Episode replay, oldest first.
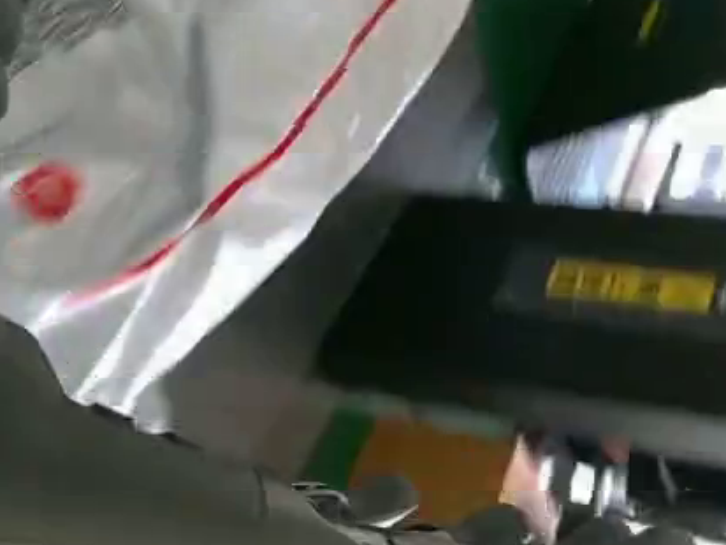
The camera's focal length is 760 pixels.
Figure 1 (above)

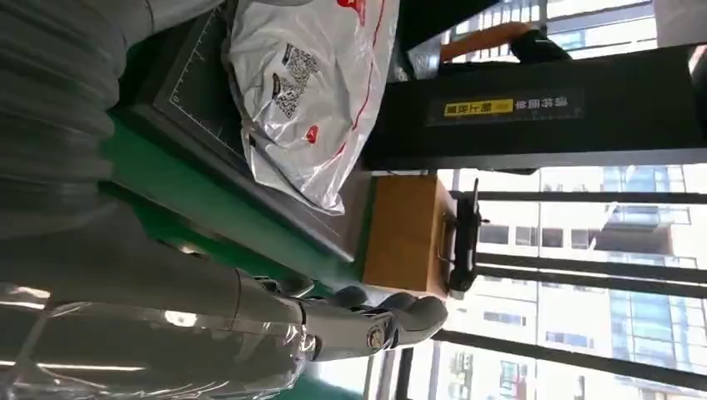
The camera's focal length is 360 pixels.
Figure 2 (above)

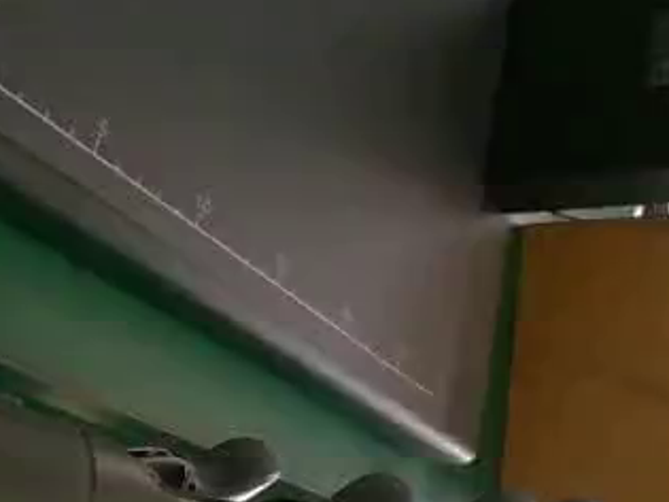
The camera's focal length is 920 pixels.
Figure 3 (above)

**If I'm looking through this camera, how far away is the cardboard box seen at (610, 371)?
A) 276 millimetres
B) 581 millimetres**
B

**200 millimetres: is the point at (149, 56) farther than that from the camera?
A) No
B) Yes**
B

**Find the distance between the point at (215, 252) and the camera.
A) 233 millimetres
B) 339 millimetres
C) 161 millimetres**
B

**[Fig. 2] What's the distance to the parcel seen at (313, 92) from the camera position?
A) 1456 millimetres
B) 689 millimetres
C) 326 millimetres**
C

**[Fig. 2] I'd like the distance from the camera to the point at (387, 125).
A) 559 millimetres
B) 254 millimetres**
A

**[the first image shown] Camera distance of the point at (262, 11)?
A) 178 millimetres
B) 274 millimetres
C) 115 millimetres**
B

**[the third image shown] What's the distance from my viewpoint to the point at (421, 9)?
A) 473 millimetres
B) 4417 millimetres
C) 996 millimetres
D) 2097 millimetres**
A

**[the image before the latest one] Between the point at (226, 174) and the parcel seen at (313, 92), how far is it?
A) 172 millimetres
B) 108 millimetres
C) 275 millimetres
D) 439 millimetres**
B

